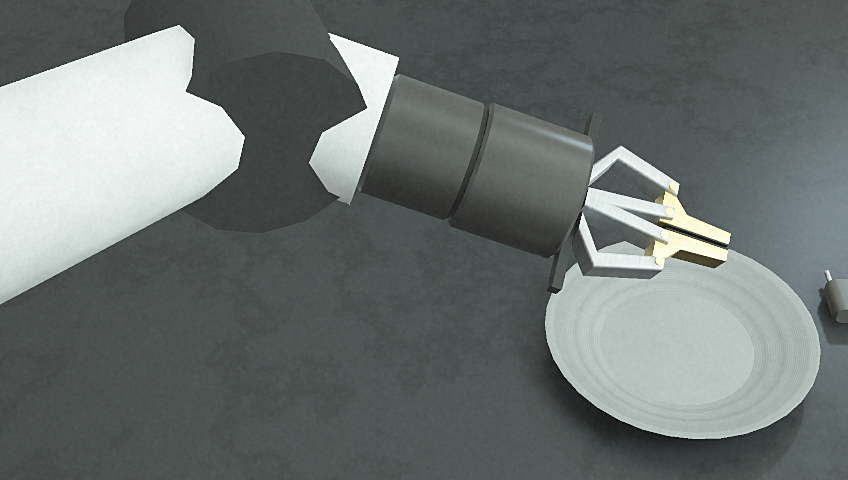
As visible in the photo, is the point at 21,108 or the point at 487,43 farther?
the point at 487,43

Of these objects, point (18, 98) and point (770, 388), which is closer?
point (18, 98)

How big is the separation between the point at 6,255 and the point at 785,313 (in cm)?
62.0

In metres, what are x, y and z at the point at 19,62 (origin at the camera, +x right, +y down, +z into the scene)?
(-0.461, -0.202, 1.153)

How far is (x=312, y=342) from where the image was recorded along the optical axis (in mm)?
825

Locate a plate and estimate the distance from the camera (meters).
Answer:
(686, 345), 0.801 meters

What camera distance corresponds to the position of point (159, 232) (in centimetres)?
93.0

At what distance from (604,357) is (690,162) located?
27.0 centimetres

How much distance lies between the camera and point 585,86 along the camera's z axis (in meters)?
1.073

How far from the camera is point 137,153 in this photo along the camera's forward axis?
0.413 meters

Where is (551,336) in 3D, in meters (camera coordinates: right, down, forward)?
(0.099, 0.075, 0.788)

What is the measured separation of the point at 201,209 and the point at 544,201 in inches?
6.48

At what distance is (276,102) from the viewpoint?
45.6 centimetres

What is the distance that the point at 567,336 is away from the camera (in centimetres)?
79.7

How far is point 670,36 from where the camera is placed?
1.138 meters

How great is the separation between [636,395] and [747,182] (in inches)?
11.39

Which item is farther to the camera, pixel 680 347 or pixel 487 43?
pixel 487 43

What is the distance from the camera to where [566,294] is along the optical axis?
2.707ft
